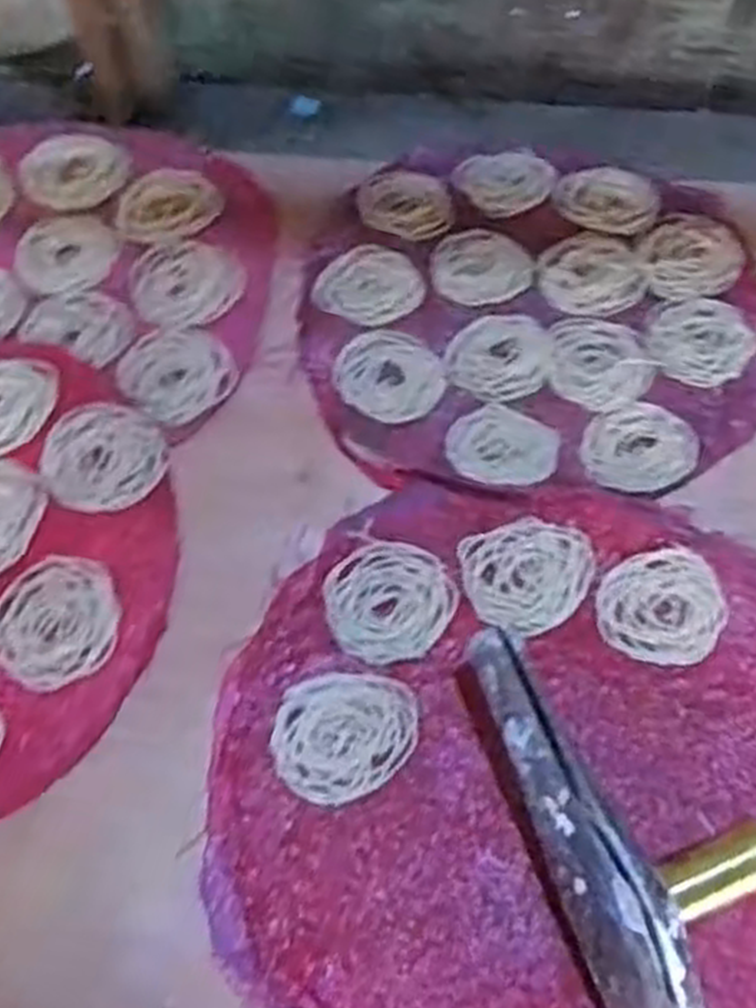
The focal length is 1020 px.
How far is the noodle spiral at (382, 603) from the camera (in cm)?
64.4
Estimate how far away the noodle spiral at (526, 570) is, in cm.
65.6
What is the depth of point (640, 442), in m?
0.71
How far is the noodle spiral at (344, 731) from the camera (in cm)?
60.1
